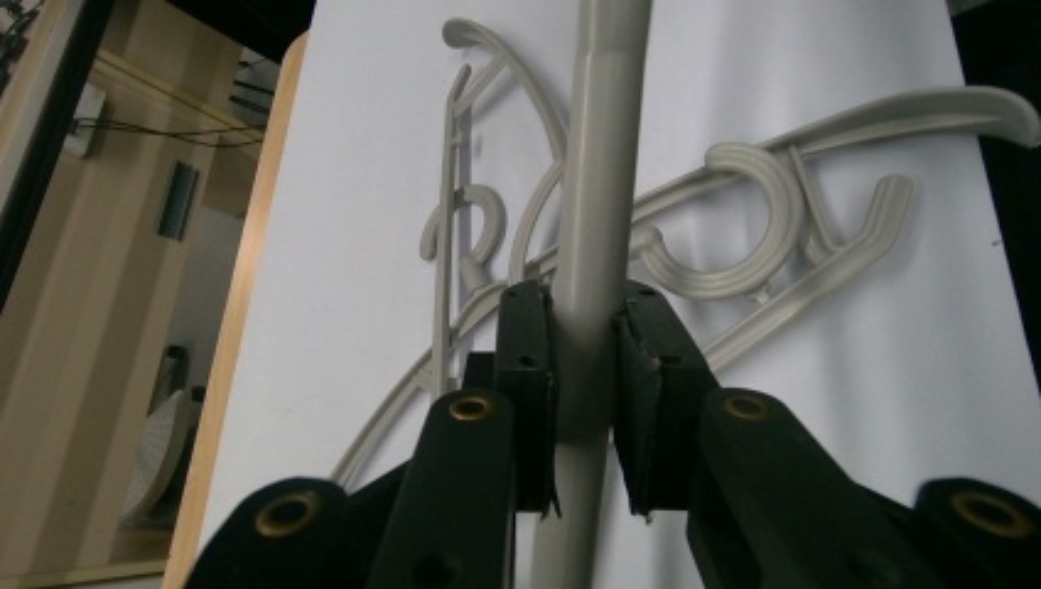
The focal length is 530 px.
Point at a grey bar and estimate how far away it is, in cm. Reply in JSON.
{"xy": [602, 148], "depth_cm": 9.3}
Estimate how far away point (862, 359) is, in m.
0.184
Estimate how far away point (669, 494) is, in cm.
8.1
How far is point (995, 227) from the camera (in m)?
0.171
